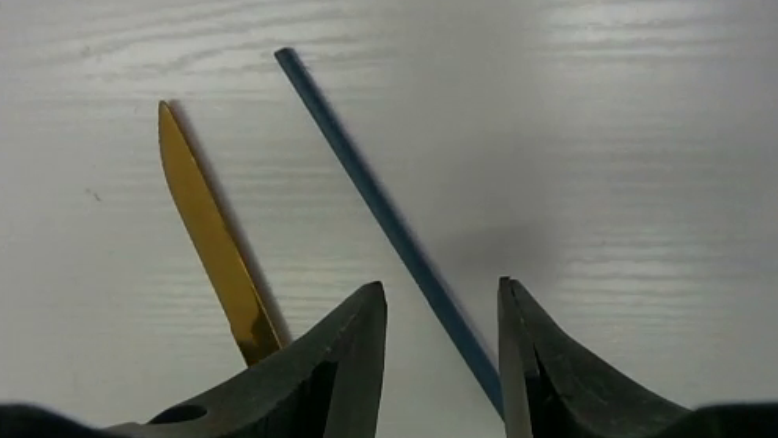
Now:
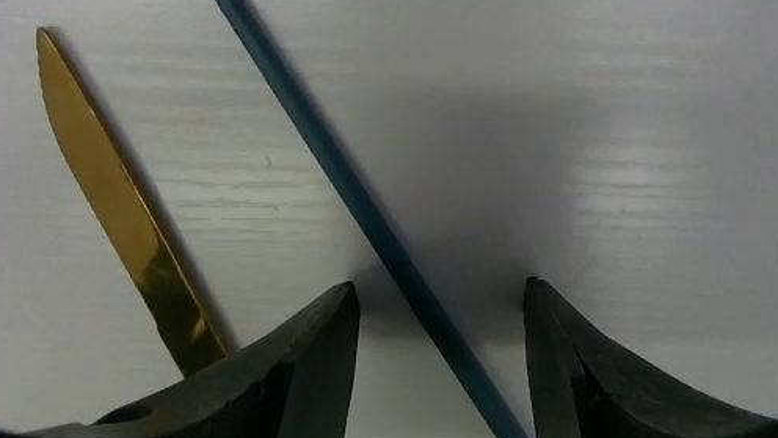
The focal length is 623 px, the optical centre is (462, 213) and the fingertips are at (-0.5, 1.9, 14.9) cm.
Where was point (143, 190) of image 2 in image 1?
[225, 217]
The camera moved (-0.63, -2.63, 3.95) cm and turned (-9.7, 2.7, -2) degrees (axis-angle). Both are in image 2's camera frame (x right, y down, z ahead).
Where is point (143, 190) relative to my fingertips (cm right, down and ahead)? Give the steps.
In image 1: (225, 217)
Lens distortion: small
Without the rotation = (225, 217) rotated by (9.7, -2.7, 2) degrees = (189, 100)
Disparity in y = 100 - 190 = -90 px
Pixels from centre = 100 - 213 = -113 px
Depth = (focal length * move down - pixels from centre * move ahead) / disparity = (623 * (-2.63) - (-113) * 3.95) / (-90) = (-1638.49 - (-446.35)) / (-90) = -1192.14 / (-90) = 13.2 cm
Right of the camera = (x - centre x) * depth / focal length = (143 - 462) * 13.2 / 623 = -6.8 cm
Down from the camera = (y - centre y) * depth / focal length = (190 - 213) * 13.2 / 623 = -0.5 cm
Offset = (right, down, depth) - fingertips = (-6.8, -0.5, 13.2) - (-0.5, 1.9, 14.9) = (-6.3, -2.4, -1.7) cm
Between the fingers? no
